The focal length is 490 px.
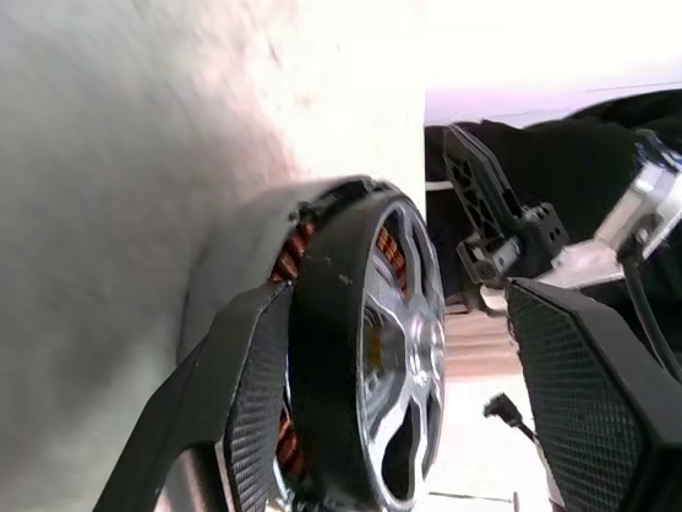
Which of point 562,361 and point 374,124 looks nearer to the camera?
point 562,361

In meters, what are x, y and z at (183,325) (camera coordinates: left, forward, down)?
(0.036, 0.111, 0.016)

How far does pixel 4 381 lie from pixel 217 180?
2.80 inches

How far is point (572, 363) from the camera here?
0.243 feet

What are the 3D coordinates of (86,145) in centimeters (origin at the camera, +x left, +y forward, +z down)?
(4.6, 8.6, -2.0)

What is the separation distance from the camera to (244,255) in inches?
4.55

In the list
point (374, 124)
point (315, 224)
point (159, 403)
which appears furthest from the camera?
point (374, 124)

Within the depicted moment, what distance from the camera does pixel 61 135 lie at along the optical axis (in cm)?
8.1

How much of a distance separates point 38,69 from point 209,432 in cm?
6.4

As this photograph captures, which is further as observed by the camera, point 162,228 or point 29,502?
point 162,228

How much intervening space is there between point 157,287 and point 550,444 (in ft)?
0.271

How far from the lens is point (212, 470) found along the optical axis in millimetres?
63

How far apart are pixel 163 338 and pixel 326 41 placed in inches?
6.89

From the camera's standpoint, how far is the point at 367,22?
0.972ft

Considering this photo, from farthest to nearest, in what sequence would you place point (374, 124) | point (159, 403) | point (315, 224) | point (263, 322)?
point (374, 124) > point (315, 224) > point (263, 322) > point (159, 403)

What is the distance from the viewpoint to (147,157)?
0.102 meters

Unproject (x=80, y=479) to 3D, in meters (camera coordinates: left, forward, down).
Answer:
(0.045, 0.083, 0.039)

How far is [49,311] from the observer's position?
0.078m

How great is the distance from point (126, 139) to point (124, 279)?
2.8cm

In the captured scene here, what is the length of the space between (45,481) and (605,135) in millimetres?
925

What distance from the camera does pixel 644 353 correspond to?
6.8 cm

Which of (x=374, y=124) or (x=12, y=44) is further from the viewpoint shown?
(x=374, y=124)

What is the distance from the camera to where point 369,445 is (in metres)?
0.103
